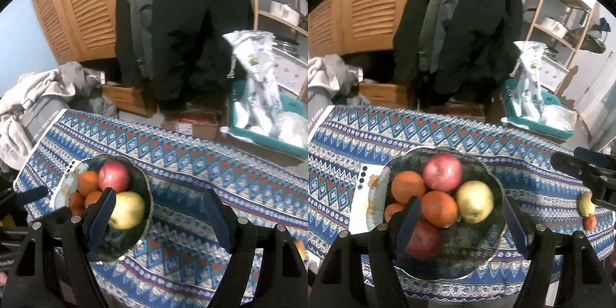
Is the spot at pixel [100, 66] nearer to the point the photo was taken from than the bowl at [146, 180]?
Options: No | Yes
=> No
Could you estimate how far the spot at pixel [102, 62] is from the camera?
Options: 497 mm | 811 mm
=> 811 mm
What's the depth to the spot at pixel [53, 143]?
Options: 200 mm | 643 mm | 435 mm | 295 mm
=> 435 mm
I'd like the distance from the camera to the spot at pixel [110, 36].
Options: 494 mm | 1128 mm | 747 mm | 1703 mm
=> 494 mm
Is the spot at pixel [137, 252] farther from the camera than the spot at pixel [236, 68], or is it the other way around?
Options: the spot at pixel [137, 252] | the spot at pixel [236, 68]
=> the spot at pixel [236, 68]
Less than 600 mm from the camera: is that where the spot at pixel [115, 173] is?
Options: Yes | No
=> Yes
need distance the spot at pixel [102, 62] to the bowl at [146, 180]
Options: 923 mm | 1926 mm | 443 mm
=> 923 mm
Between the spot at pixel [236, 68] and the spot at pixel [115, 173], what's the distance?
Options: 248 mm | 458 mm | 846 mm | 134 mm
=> 458 mm
